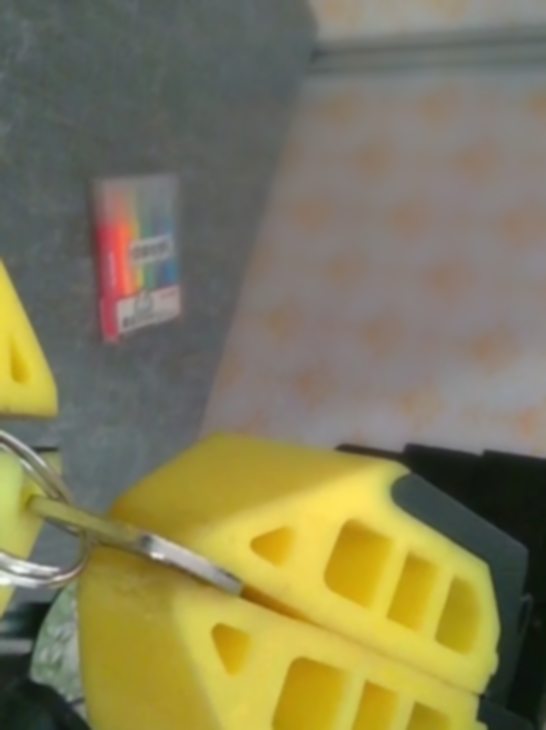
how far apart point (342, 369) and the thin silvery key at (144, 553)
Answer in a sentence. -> That's roughly 28.0 in.
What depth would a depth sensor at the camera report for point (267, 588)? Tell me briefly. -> 3.2 in from the camera.
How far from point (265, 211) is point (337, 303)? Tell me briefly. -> Close to 6.7 in.
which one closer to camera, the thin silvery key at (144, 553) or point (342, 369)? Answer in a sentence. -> It's the thin silvery key at (144, 553).
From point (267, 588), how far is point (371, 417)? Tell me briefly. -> Close to 26.6 in.
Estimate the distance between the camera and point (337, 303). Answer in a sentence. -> It's about 31.9 in away.
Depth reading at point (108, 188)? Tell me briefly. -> Roughly 22.6 in from the viewpoint.
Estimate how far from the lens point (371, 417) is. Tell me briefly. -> Approximately 29.5 in.
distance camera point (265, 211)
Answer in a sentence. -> It's about 35.1 in away.
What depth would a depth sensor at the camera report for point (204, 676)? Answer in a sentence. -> That's 3.0 in.
